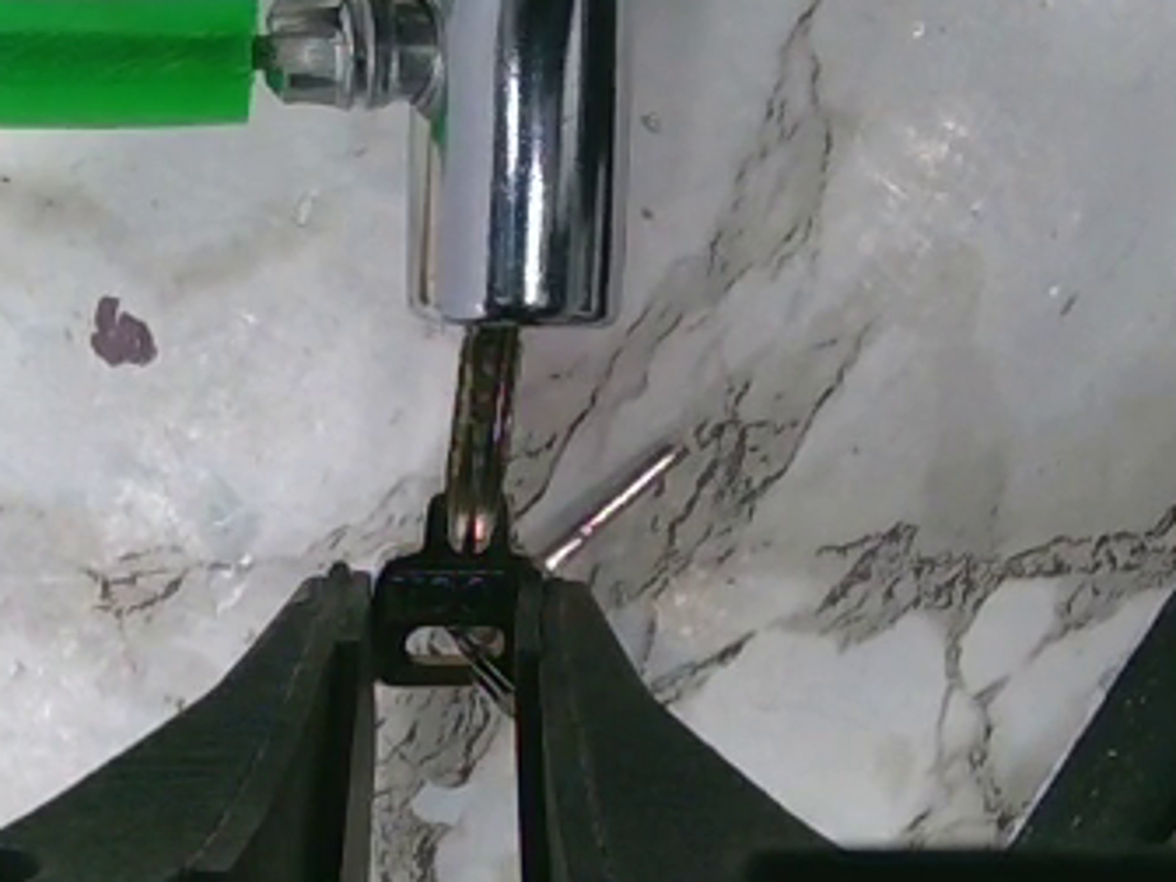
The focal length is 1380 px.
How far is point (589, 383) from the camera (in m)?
0.180
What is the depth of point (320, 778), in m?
0.089
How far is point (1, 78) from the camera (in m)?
0.121
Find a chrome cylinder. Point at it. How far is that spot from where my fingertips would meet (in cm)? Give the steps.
Where the fingertips would meet: pixel (449, 614), depth ≈ 14.9 cm
Chrome cylinder: pixel (519, 134), depth ≈ 12.2 cm
Forward = object depth - fingertip depth = 12.2 - 14.9 = -2.7 cm
Right of the fingertips ≈ 0.7 cm
Down from the fingertips ≈ -4.6 cm
Straight-line distance = √(forward² + right² + down²) = √((-2.7)² + 0.7² + (-4.6)²) = 5.4 cm
